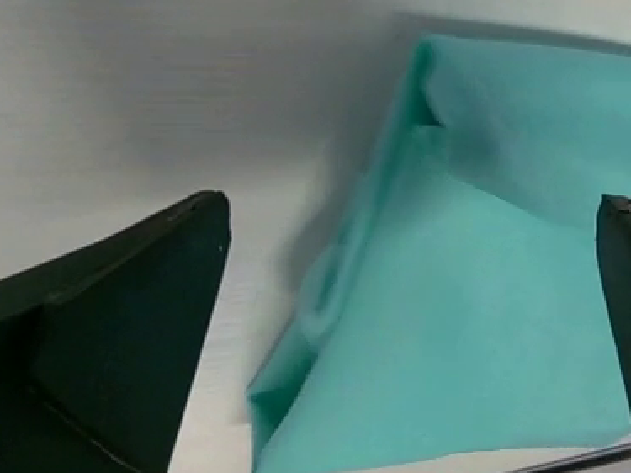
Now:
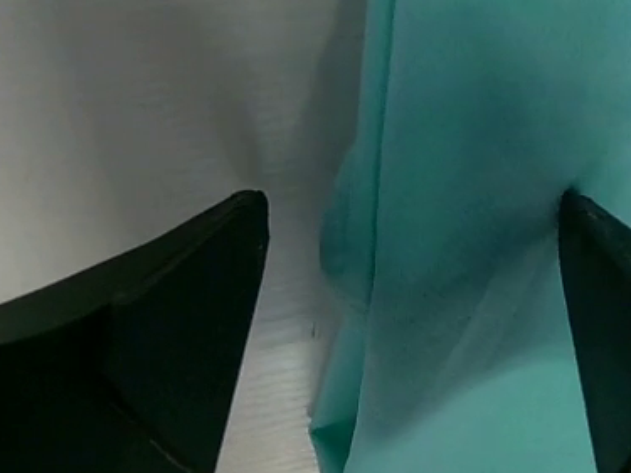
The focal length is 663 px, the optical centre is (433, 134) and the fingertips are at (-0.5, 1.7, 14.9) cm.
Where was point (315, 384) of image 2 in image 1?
[256, 359]
